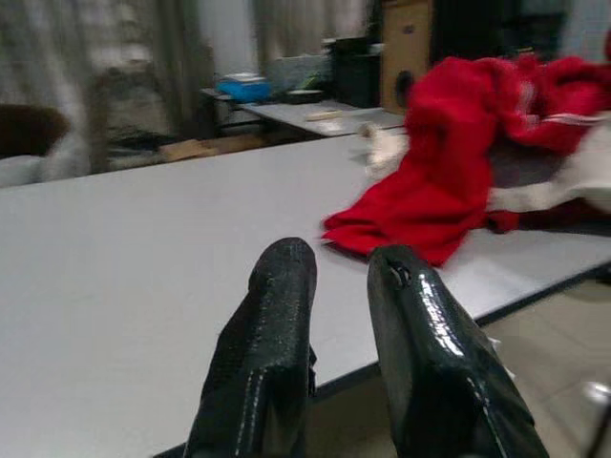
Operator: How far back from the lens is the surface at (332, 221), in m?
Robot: About 0.484 m from the camera.
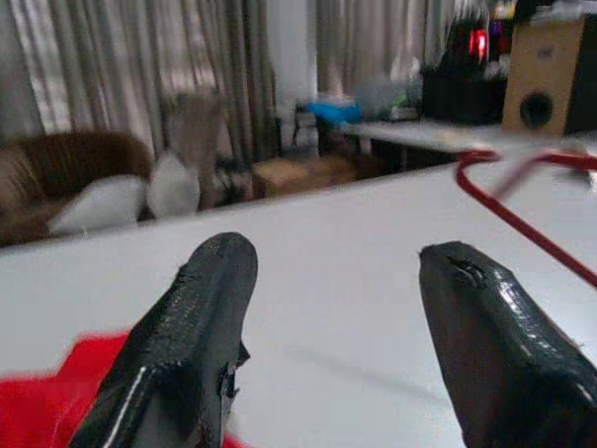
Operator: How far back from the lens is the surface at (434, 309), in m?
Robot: About 0.092 m from the camera.
